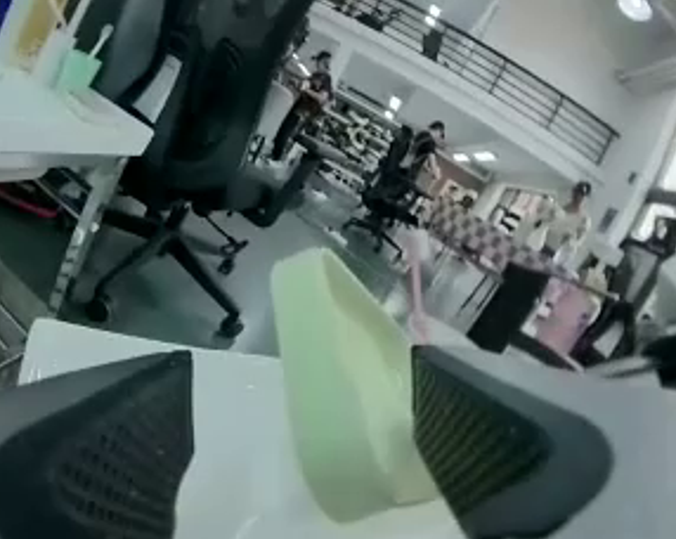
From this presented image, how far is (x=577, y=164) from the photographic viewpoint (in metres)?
5.385

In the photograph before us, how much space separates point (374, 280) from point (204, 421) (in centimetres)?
220.8

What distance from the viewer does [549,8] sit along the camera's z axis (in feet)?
15.510

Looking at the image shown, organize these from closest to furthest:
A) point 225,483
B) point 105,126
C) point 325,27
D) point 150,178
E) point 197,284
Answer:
point 225,483
point 105,126
point 150,178
point 197,284
point 325,27

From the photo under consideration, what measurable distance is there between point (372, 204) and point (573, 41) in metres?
5.345

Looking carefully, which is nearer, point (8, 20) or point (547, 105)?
point (8, 20)

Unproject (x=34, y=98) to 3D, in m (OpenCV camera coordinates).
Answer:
(-0.474, -0.241, 0.391)

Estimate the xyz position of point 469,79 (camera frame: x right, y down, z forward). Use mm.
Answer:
(2310, -3076, 5297)

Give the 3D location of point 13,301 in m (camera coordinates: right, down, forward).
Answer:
(-0.748, 0.123, 0.660)

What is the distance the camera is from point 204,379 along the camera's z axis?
24.0 cm

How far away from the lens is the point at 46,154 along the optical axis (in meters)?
0.370

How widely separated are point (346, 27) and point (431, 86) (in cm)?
180.0

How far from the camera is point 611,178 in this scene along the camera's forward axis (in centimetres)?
524.8

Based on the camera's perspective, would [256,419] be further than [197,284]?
No

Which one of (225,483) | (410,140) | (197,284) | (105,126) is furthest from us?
(410,140)

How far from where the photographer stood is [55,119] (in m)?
0.371

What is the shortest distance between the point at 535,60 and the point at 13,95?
7.109 metres

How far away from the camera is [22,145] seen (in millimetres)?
316

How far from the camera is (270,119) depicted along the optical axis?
5.252ft

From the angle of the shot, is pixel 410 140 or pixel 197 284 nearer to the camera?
pixel 197 284

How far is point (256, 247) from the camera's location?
1772 millimetres

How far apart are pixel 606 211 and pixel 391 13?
4.975 m

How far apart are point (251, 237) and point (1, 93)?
149.3 cm
